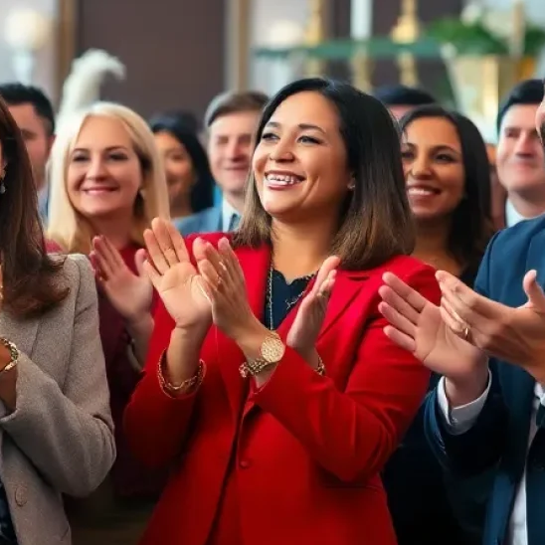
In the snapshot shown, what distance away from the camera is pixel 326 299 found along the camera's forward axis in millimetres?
2780

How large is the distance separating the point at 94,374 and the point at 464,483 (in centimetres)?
75

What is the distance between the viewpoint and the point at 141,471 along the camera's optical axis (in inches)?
133

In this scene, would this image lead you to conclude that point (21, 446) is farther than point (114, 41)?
No

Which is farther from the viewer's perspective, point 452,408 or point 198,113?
point 198,113

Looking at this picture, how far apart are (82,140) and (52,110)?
987mm

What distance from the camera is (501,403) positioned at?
9.27 feet

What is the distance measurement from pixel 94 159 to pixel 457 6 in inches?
325

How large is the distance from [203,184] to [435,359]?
290 cm

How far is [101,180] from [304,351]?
4.34 feet

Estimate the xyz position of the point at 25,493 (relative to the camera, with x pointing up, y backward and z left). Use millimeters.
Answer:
(-368, -2704, 412)

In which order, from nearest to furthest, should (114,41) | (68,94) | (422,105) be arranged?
1. (422,105)
2. (68,94)
3. (114,41)

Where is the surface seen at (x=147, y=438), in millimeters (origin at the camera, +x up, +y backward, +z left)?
(-298, -2916, 225)

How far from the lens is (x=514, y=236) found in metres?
3.02

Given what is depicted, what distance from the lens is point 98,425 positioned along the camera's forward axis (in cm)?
279

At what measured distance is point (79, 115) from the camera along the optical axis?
4.11 m

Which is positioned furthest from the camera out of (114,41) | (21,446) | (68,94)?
(114,41)

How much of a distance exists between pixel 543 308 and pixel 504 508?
19.4 inches

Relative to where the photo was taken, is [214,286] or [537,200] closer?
[214,286]

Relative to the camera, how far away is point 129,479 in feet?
11.1

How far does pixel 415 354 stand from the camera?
2.70 meters

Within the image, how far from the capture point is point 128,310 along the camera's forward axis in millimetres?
3378

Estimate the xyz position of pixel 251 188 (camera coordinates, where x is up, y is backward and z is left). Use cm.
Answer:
(17, -316, 4)
